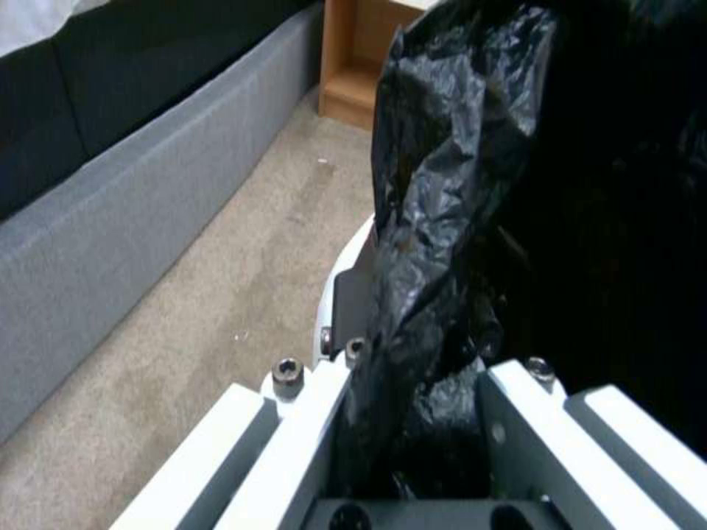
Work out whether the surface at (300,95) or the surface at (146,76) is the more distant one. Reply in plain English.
The surface at (300,95) is further away.
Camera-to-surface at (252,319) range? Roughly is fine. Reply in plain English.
596 mm from the camera.
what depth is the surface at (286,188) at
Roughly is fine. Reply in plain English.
Somewhere near 828 mm.
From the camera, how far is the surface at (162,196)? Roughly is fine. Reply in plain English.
Its depth is about 579 mm.
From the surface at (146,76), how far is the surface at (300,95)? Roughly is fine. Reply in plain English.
They're about 545 mm apart.
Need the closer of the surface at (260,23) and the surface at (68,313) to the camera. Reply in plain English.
Going with the surface at (68,313).
